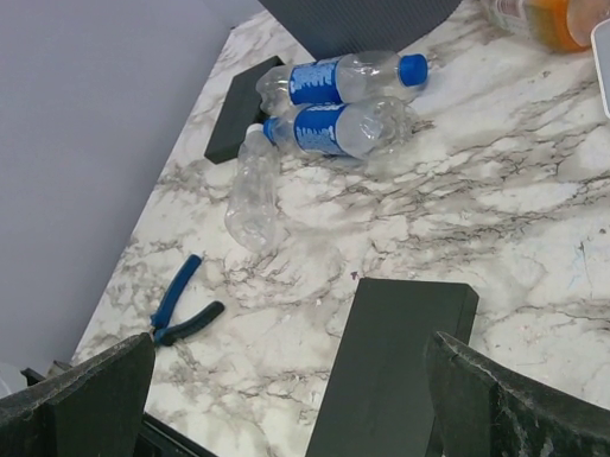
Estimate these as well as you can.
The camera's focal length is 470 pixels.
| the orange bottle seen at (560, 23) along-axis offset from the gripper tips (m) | 0.313 |
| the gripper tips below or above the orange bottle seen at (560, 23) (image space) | below |
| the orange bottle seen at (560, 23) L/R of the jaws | right |
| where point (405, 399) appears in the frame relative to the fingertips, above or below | below |
